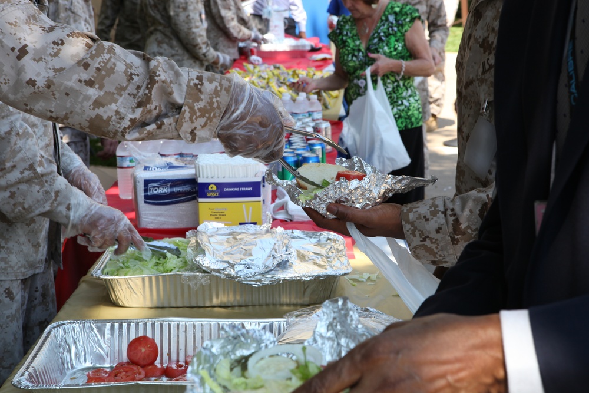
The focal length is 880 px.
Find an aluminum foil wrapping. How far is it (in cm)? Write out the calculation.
Pixel: (353, 188)
Edges: (270, 184), (436, 180)
Size in pixels = √((436 - 270)² + (184 - 180)²) = 166 px
Real size ≈ 31.1 cm
Distance from the camera = focal length · real size / size in pixels = 880 · 31.1 / 166 = 164.9 cm
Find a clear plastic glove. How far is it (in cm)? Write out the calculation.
Pixel: (252, 123)
Edges: (237, 75), (265, 162)
Size in pixels = √((265 - 237)² + (162 - 75)²) = 91 px
Real size ≈ 16.5 cm
Distance from the camera = focal length · real size / size in pixels = 880 · 16.5 / 91 = 159.6 cm
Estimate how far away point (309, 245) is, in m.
1.882
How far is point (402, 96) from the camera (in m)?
2.800
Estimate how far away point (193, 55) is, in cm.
369.4
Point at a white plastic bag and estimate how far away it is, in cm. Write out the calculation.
Pixel: (374, 131)
Edges: (367, 68), (387, 172)
Size in pixels = √((387 - 367)² + (172 - 68)²) = 106 px
Real size ≈ 32.4 cm
Distance from the camera = focal length · real size / size in pixels = 880 · 32.4 / 106 = 269.0 cm
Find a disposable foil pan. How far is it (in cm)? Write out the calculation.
Pixel: (209, 291)
Edges: (91, 273), (331, 294)
Size in pixels = √((331 - 91)² + (294 - 273)²) = 241 px
Real size ≈ 47.0 cm
Distance from the camera = focal length · real size / size in pixels = 880 · 47.0 / 241 = 171.6 cm
